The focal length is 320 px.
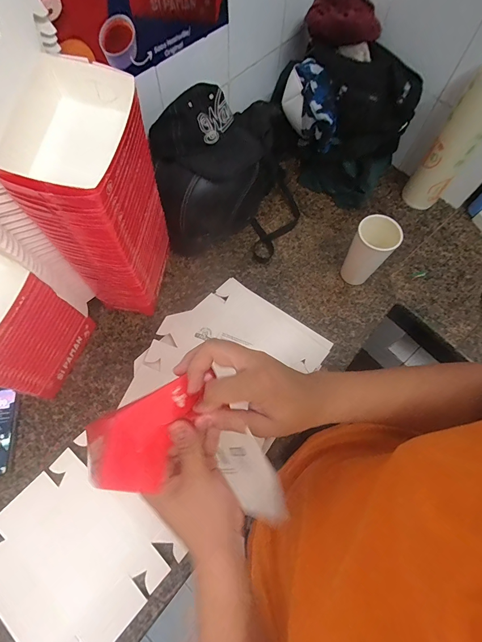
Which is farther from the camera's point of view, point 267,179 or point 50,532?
point 267,179

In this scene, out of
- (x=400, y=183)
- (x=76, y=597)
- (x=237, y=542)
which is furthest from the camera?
(x=400, y=183)

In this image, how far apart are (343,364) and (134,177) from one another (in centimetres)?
53.9

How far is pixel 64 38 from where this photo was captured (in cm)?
45.6

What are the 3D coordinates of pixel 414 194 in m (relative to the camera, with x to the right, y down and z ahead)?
(0.472, -0.344, 0.876)

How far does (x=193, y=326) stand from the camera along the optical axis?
69.9cm

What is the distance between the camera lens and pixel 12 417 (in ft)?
2.063

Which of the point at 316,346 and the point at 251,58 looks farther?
the point at 251,58

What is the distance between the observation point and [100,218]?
403mm

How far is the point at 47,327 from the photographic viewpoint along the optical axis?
559mm

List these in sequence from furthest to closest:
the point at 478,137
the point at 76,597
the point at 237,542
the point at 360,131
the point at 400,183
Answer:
the point at 400,183, the point at 360,131, the point at 478,137, the point at 76,597, the point at 237,542

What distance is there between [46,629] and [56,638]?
0.021 m

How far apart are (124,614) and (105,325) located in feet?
1.691

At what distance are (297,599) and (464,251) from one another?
2.780ft

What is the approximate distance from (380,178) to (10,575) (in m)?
1.164

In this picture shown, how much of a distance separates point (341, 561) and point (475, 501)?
0.386 ft

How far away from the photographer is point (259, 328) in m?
0.711

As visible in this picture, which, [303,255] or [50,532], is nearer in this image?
[50,532]

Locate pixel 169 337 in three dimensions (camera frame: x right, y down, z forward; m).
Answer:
(-0.151, 0.035, 0.682)

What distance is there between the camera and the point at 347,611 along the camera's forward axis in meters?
0.229

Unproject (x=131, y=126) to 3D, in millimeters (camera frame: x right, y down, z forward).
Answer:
(-139, -248, 411)

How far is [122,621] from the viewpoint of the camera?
51.5cm

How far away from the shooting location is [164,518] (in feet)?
0.964
